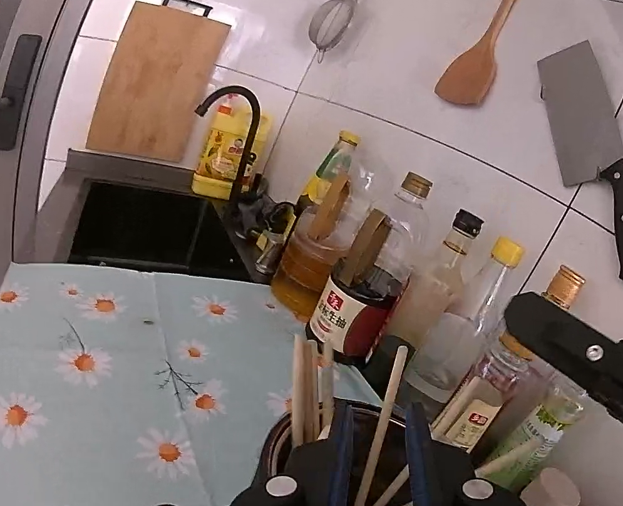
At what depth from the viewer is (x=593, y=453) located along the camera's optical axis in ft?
0.878

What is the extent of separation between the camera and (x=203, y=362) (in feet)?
1.339

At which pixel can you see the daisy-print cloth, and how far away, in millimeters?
(86, 377), 319 millimeters

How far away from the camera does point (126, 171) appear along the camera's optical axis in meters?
0.855

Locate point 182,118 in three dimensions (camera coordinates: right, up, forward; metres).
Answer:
(-0.323, 0.334, 0.877)

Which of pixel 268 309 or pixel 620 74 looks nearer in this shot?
pixel 620 74

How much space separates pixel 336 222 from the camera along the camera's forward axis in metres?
0.558

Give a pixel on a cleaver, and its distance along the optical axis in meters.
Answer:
(593, 151), 0.319 meters

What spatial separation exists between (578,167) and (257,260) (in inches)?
21.25

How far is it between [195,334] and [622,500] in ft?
1.675

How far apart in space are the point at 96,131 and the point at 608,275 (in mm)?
995

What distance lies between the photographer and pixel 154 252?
927 mm

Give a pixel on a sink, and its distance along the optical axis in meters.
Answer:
[148,233], 0.900 meters

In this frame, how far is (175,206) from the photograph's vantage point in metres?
0.908

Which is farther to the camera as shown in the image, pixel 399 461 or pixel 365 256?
pixel 365 256

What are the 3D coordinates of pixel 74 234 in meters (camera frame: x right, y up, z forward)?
(-0.392, 0.047, 0.551)

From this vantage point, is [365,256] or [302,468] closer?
[302,468]

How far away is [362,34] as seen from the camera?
765 millimetres

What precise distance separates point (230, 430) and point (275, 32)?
903 mm

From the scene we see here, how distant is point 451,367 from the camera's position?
1.270 ft
